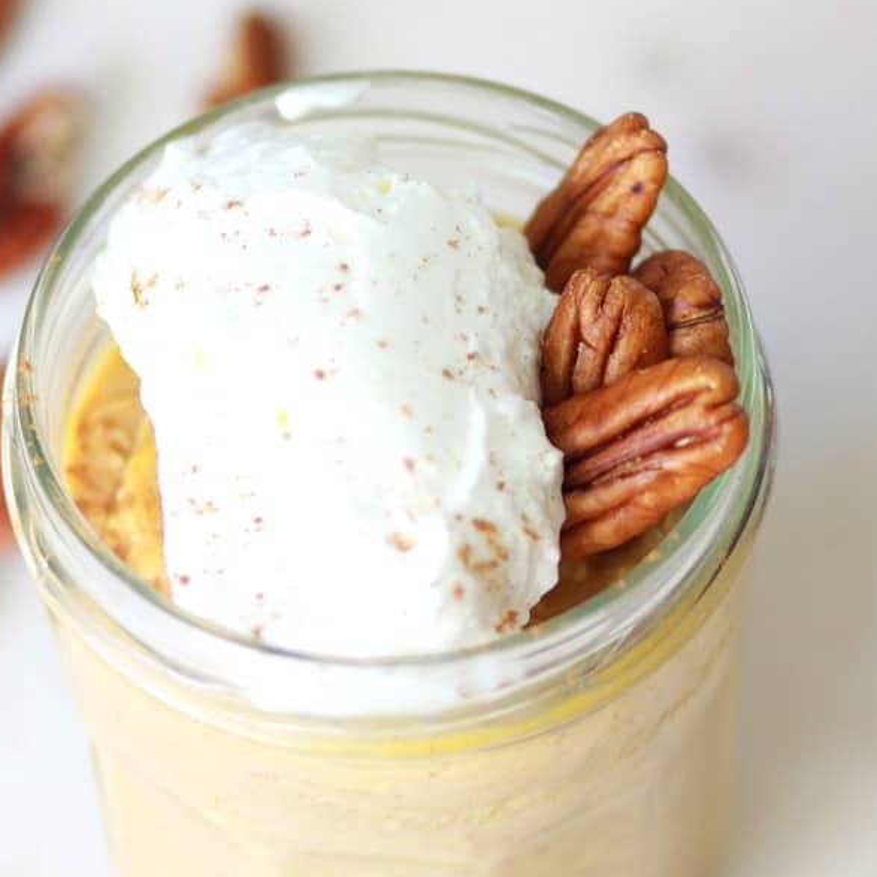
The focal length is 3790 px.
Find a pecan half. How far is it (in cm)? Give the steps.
Pixel: (644, 448)
Edges: (561, 540), (731, 369)
Apparent size = sqrt((731 - 561)^2 + (540 - 369)^2) = 241 px
Physical size: about 2.5 cm
Depth = focal length * physical size / apparent size = 3790 * 2.5 / 241 = 39.3 cm
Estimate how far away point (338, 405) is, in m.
0.383
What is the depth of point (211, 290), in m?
0.392
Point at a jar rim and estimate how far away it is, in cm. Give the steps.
Pixel: (510, 650)
Edges: (3, 404), (773, 445)
Apparent size = sqrt((773 - 3)^2 + (445 - 404)^2) = 771 px
Physical size: about 8.1 cm
Depth = focal length * physical size / apparent size = 3790 * 8.1 / 771 = 39.8 cm
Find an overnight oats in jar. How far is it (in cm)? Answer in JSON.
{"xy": [398, 561], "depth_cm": 38.1}
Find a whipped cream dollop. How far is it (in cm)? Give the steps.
Pixel: (338, 395)
Edges: (215, 132), (451, 649)
Apparent size = sqrt((451 - 215)^2 + (649 - 132)^2) = 568 px
Physical size: about 5.8 cm
Depth = focal length * physical size / apparent size = 3790 * 5.8 / 568 = 38.7 cm
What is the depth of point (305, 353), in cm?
38.6
